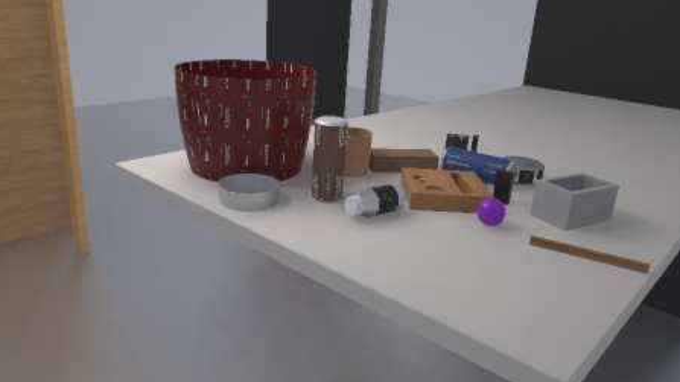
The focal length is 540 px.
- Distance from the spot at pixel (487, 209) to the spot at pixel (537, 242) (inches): 3.4
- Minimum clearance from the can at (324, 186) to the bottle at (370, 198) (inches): 1.7
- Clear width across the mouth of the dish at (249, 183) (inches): 3.7
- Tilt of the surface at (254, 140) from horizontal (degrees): 83
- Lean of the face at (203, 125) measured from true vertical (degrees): 6
